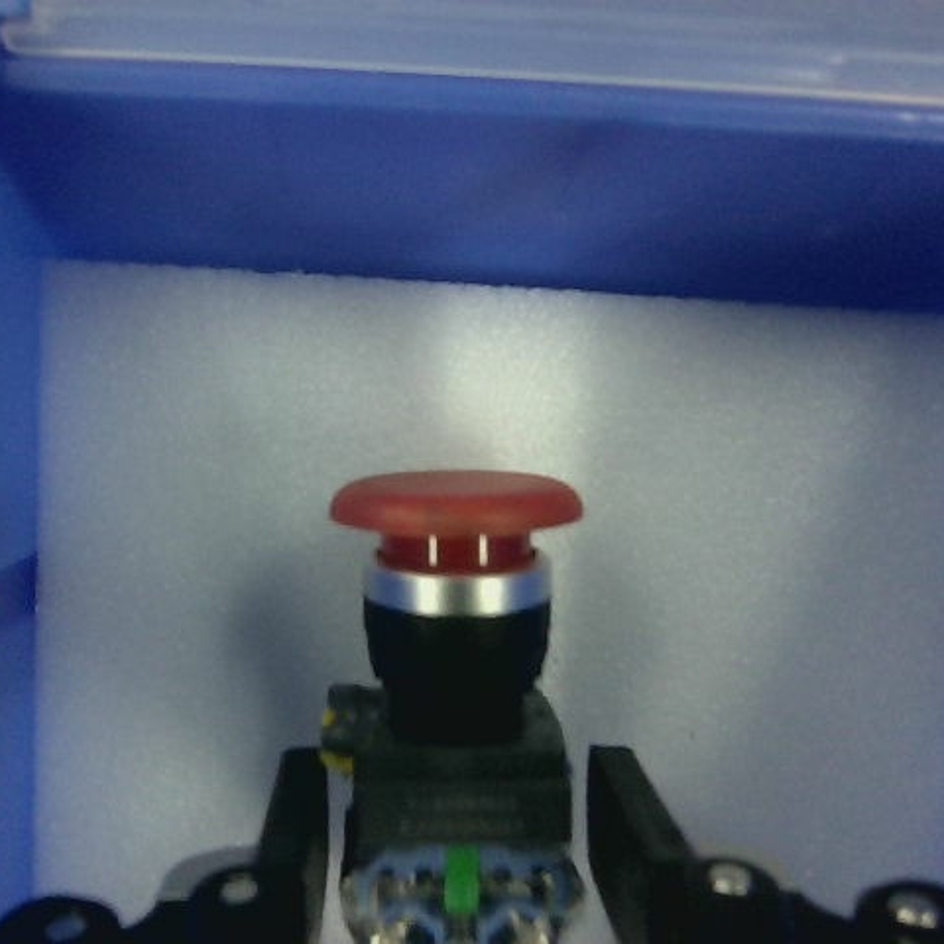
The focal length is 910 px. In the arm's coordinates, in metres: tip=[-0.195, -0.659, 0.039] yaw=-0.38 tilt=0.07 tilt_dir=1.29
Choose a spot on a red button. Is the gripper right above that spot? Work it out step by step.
Red button: pixel (457, 520)
Where the gripper would land: (456, 801)
Gap right in the image ≈ -0.001 m
Gap up in the image ≈ 0.053 m
Image right, in the arm's axes = (cos(yaw), sin(yaw)) = (cos(-0.38), sin(-0.38)) = (0.929, -0.371)
Image up, in the arm's axes = (-sin(yaw), cos(yaw)) = (0.371, 0.929)
Move = gap right × image right + gap up × image up = -0.001 × (0.929, -0.371) + 0.053 × (0.371, 0.929) = (0.019, 0.050) m
Target = tip + move = (-0.195, -0.659) + (0.019, 0.050) = (-0.176, -0.609) m
Distance to move = √(0.019² + 0.050²) = 0.053 m
Lined up (within 0.02 m)? 0.053 ≥ 0.02, so no
